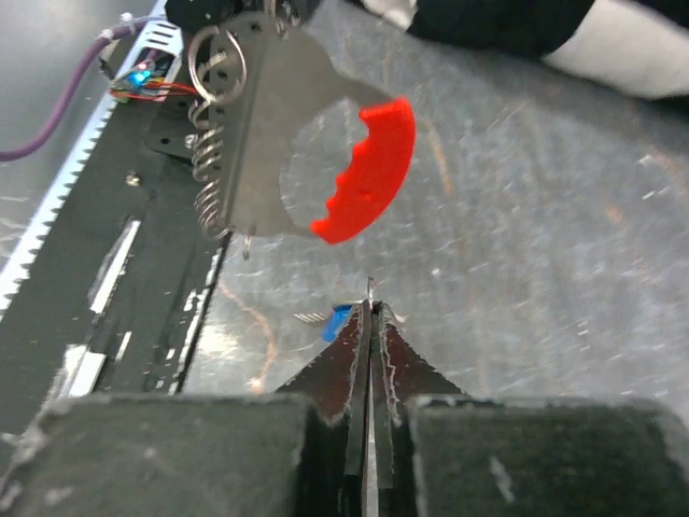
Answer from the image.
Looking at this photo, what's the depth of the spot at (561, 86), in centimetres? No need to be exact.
49
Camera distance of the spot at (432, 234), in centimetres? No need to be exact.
38
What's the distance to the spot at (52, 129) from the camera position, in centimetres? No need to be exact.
36
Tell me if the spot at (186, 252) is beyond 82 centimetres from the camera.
No.
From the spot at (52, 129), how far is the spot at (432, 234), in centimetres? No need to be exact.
30
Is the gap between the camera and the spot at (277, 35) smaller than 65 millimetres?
No.
